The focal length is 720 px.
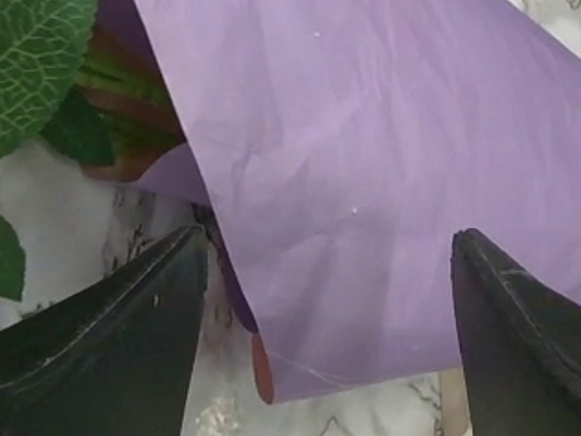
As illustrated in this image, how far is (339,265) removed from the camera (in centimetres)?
17.8

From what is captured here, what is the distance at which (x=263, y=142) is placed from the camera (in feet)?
0.54

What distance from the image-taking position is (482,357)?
0.384 feet

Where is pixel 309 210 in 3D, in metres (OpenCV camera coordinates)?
(0.005, -0.002, 0.171)

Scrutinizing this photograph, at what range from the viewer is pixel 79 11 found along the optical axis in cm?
14.2

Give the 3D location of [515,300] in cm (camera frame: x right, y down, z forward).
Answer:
(3.2, 1.2, 10.2)

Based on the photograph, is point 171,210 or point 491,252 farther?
point 171,210

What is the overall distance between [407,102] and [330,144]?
0.03m

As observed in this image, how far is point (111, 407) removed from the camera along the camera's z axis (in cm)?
9.9

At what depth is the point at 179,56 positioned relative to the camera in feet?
0.50

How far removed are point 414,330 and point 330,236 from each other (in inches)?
1.59

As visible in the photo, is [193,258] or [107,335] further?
[193,258]

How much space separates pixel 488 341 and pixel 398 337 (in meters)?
0.08

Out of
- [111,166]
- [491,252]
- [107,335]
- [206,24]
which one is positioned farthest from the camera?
[111,166]

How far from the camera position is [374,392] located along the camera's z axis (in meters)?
0.27

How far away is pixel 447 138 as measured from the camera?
193 millimetres

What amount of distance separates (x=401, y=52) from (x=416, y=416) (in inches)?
5.89

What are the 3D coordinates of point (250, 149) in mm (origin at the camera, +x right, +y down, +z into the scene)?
(-9, -15, 162)

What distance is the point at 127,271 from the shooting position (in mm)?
124

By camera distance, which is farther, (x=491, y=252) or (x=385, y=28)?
(x=385, y=28)

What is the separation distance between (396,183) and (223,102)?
0.167ft

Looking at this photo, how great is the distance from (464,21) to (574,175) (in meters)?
0.06

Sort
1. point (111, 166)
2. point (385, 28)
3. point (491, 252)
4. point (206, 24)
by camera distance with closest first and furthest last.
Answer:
point (491, 252)
point (206, 24)
point (385, 28)
point (111, 166)
